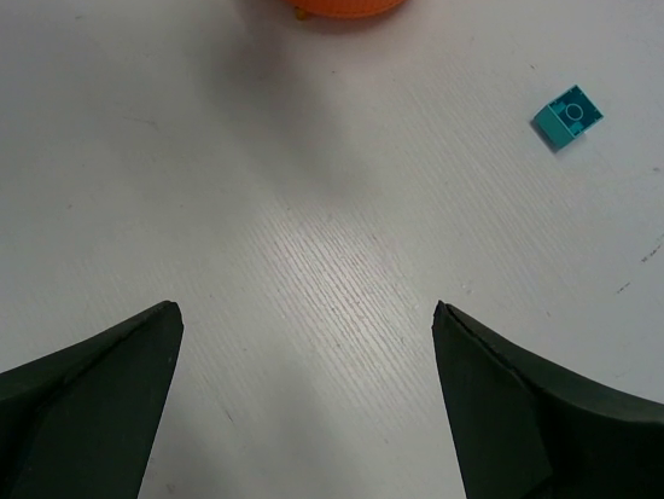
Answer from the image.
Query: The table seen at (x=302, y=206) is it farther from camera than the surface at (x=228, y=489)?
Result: yes
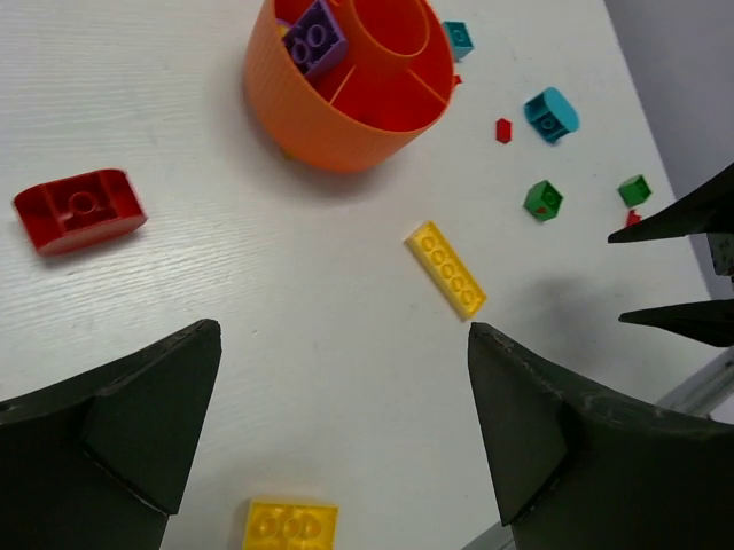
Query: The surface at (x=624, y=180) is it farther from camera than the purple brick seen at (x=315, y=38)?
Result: yes
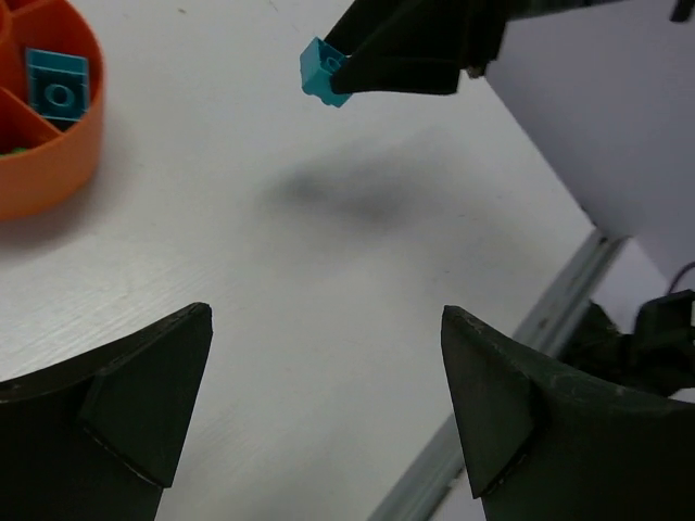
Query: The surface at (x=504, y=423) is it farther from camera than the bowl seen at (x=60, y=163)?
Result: no
